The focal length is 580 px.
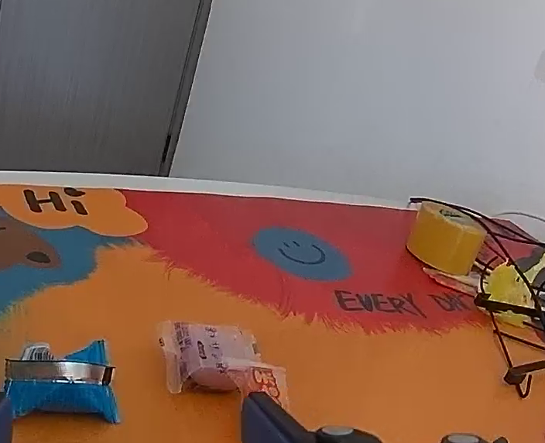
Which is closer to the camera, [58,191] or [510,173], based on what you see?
[58,191]

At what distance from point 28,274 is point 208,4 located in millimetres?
1755

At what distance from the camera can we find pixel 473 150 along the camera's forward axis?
1.03 m

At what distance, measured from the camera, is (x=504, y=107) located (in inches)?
38.17

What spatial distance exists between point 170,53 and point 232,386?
180.9 centimetres

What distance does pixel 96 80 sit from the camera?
186.7cm

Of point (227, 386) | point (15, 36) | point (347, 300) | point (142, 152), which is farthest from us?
point (142, 152)

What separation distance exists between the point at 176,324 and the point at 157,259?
0.11m

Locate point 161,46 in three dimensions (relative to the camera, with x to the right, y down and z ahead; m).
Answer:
(-0.365, -0.612, 1.924)

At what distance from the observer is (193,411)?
0.978 ft

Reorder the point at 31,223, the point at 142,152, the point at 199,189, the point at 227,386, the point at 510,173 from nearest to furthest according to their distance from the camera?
the point at 227,386
the point at 31,223
the point at 199,189
the point at 510,173
the point at 142,152

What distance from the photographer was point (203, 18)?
1.94 meters

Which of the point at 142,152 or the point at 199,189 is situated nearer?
the point at 199,189

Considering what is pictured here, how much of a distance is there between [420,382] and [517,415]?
9.1cm

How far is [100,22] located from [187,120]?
1.580 feet

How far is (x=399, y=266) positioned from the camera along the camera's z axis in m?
0.57

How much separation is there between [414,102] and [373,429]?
93.5cm

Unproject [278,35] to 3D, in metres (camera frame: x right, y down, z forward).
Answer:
(0.034, -0.522, 1.576)

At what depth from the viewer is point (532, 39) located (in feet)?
2.98

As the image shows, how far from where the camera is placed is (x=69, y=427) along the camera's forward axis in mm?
258

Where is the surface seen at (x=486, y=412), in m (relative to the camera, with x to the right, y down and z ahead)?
(0.165, 0.134, 0.391)

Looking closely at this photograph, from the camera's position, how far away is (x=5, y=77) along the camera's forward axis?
5.557 feet

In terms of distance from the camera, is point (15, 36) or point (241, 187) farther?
point (15, 36)
